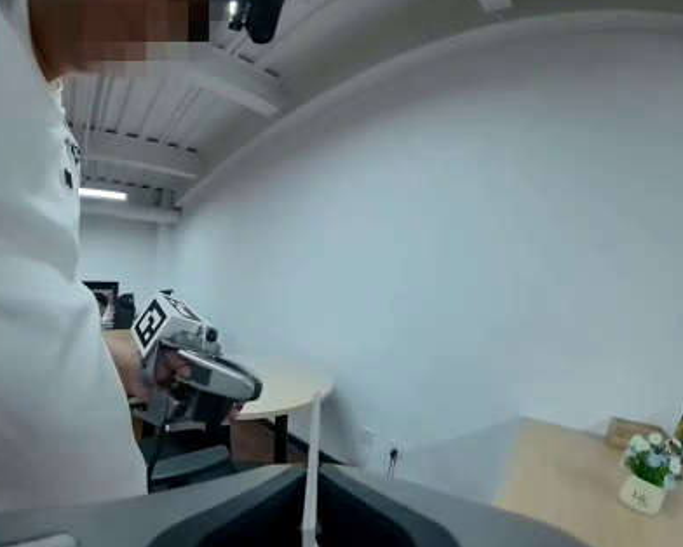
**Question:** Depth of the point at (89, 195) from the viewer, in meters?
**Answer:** 2.947 meters

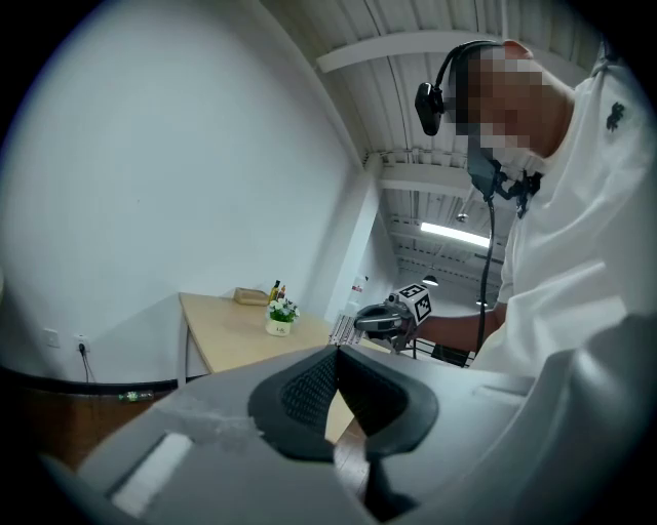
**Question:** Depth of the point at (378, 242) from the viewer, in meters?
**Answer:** 3.248 meters

